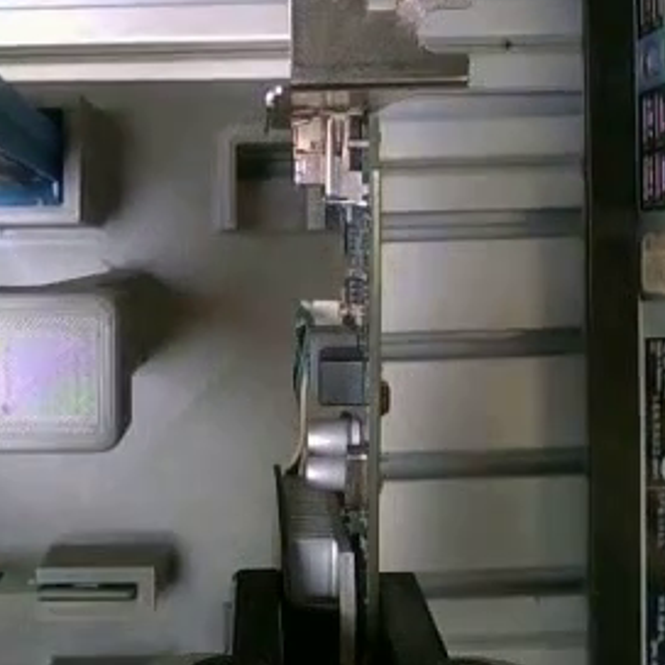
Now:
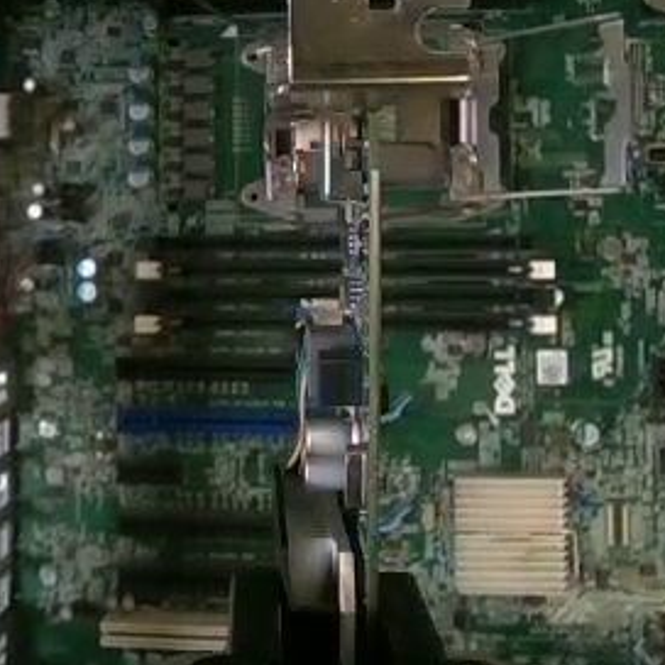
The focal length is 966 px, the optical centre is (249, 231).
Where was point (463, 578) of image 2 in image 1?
out of view
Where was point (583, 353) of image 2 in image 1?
out of view
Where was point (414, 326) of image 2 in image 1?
out of view
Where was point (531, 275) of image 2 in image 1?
out of view
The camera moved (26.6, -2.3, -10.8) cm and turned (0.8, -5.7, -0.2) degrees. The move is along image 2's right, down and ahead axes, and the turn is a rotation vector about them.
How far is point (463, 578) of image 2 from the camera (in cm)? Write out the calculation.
Match in image 1: out of view, so can't triangulate
Estimated depth ≈ 36.5 cm
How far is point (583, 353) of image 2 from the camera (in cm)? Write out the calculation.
Match in image 1: out of view, so can't triangulate
Estimated depth ≈ 36.8 cm
